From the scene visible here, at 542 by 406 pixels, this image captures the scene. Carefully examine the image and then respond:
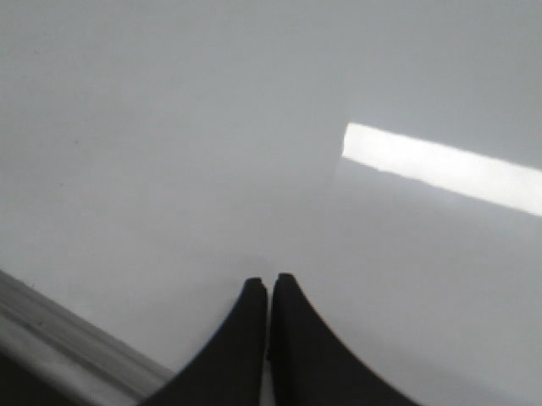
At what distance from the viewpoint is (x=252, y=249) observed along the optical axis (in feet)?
0.45

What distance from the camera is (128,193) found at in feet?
0.50

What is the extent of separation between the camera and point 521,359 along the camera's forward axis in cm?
11.5

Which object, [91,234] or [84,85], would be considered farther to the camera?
[84,85]

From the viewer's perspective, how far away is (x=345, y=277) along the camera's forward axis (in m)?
0.13

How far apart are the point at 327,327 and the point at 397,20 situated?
0.13m

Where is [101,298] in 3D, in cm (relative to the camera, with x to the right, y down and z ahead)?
(-5.7, 3.4, 13.8)

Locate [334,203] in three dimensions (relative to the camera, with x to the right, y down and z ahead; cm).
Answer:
(2.0, 0.3, 14.0)

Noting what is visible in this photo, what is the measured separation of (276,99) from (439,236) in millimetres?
77

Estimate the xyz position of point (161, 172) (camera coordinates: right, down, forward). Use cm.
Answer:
(-4.2, -0.8, 15.5)

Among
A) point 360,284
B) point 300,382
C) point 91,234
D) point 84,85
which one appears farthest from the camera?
point 84,85

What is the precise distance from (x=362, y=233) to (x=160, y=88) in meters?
0.10

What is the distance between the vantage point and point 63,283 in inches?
5.60

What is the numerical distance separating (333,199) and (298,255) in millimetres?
23

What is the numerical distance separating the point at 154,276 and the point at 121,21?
0.12 metres

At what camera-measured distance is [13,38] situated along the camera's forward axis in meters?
0.20

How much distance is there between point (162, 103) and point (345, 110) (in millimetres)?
73

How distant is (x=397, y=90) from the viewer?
6.05 inches

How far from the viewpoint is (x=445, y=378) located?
11.5 centimetres

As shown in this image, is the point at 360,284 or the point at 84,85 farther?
the point at 84,85

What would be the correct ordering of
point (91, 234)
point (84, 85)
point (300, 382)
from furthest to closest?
point (84, 85) → point (91, 234) → point (300, 382)

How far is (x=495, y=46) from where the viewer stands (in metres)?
0.16

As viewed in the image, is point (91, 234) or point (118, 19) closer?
point (91, 234)
